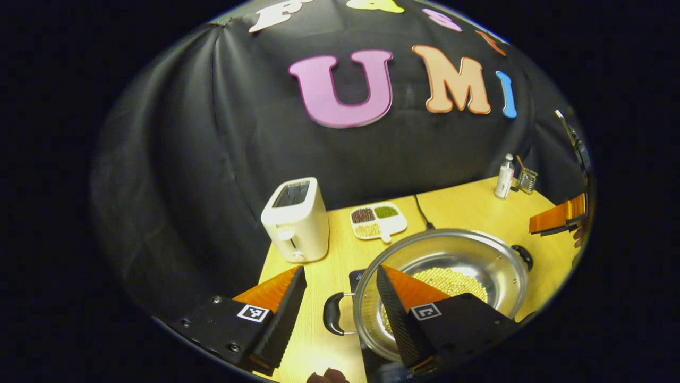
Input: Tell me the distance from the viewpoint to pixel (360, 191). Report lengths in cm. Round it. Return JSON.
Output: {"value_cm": 63}
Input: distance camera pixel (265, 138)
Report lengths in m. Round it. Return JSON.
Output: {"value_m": 0.51}
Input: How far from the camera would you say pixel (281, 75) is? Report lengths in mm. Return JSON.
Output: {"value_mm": 392}
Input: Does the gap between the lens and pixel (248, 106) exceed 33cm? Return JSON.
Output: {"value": true}
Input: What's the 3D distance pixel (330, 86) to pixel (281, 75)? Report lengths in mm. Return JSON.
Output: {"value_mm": 172}
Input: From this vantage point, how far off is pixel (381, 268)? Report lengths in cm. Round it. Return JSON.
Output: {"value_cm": 13}
